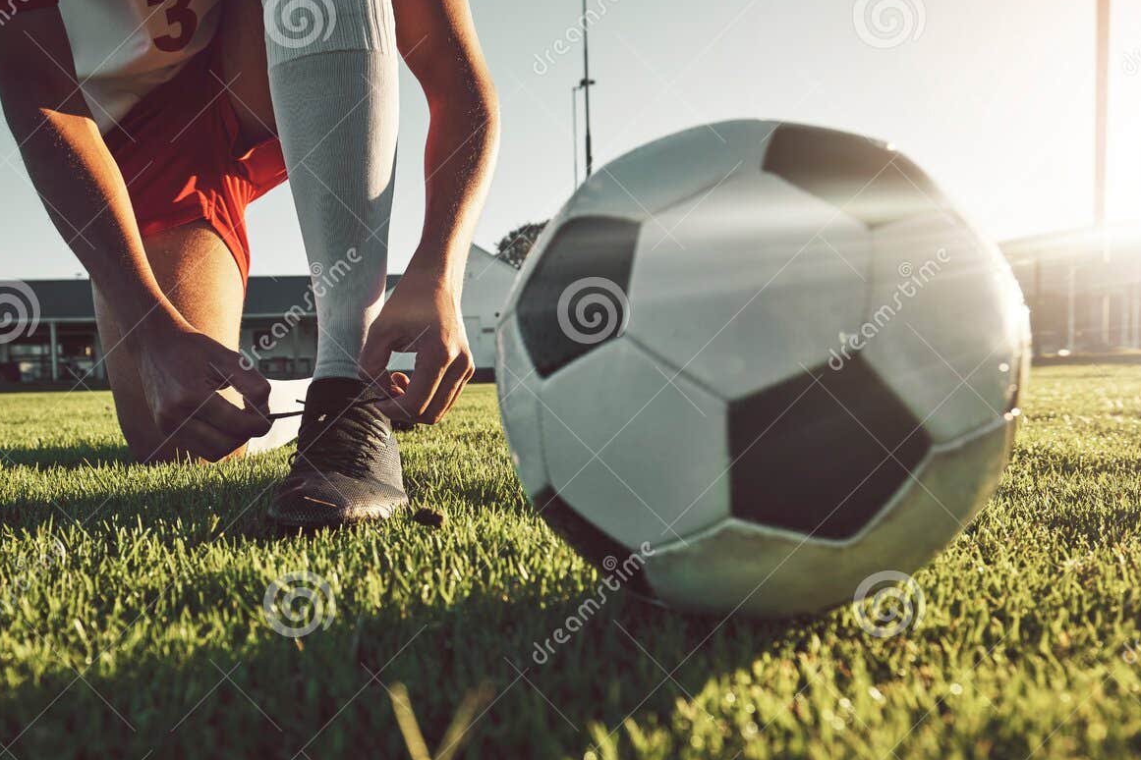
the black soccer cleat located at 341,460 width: 10.3cm.
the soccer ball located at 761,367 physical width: 22.1cm.
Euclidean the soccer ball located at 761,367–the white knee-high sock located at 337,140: 41.1cm.
